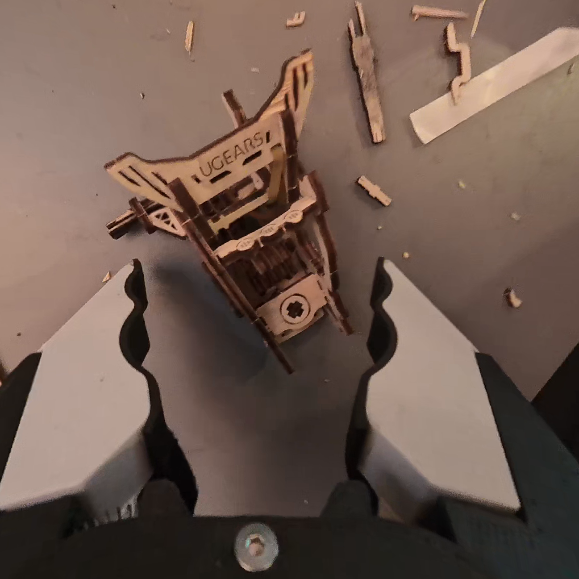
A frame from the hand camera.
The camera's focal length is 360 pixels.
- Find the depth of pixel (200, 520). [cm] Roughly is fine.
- 5 centimeters
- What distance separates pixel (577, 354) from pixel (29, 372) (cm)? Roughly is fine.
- 25 centimeters
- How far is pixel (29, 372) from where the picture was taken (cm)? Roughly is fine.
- 8 centimeters
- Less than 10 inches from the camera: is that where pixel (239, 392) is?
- yes
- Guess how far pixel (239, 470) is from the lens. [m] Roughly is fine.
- 0.18 meters
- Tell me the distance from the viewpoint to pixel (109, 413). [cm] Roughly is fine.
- 7 centimeters
